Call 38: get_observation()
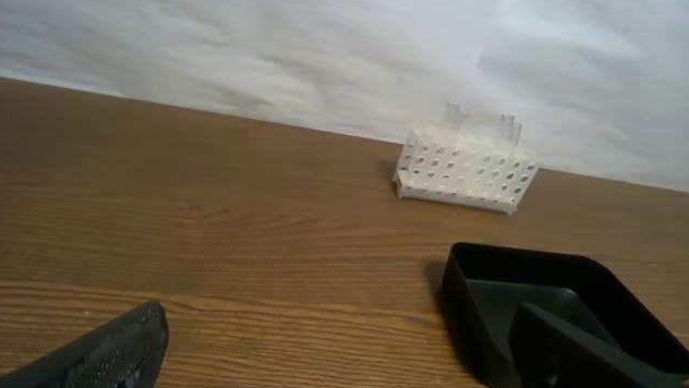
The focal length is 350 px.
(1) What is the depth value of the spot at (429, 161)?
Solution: 47 cm
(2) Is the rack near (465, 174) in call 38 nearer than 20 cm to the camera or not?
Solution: No
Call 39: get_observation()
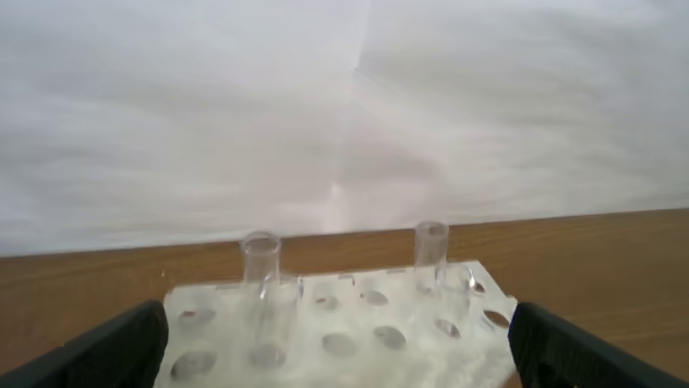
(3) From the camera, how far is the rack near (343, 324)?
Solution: 17 cm
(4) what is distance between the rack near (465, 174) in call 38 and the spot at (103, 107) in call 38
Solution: 55 cm
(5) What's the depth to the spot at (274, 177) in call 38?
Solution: 47 cm
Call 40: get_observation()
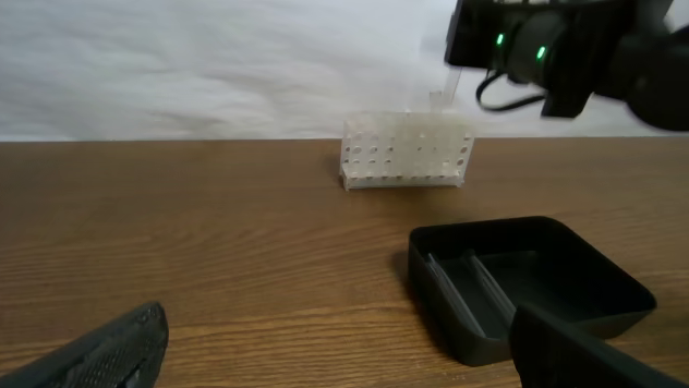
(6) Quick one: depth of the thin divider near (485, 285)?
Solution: 35 cm
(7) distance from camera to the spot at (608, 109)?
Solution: 76 cm
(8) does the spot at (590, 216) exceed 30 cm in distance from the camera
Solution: Yes
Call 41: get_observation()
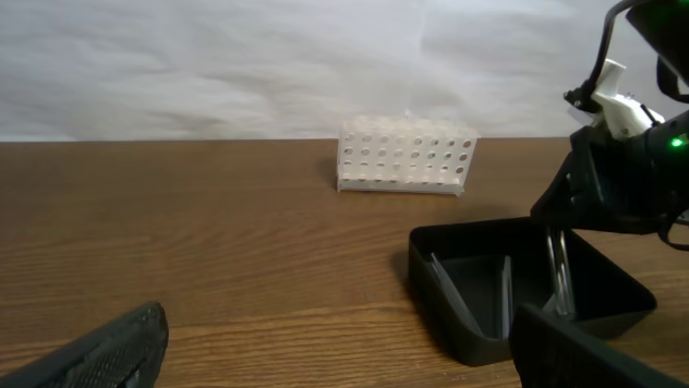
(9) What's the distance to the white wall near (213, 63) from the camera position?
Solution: 54 cm
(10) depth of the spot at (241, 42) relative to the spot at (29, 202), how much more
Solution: 13 cm
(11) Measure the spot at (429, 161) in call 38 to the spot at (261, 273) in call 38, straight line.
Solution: 27 cm
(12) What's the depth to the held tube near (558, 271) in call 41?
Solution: 33 cm
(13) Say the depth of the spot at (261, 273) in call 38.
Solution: 32 cm
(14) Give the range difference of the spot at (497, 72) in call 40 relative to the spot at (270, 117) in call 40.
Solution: -29 cm
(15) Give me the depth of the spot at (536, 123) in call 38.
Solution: 66 cm
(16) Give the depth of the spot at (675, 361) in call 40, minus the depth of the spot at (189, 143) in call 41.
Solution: -28 cm
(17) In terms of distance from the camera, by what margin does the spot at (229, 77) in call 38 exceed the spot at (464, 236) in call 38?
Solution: 11 cm
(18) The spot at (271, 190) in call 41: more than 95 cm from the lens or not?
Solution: No
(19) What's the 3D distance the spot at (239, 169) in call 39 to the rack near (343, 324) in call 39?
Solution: 18 cm
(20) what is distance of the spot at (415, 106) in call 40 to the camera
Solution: 65 cm
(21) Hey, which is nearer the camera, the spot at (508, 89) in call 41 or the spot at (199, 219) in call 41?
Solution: The spot at (199, 219) in call 41
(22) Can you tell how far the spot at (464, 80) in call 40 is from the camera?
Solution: 65 cm
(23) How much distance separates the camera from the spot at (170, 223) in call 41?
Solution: 40 cm
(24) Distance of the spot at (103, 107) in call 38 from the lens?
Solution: 53 cm
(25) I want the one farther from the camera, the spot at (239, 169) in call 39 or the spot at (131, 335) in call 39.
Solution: The spot at (239, 169) in call 39
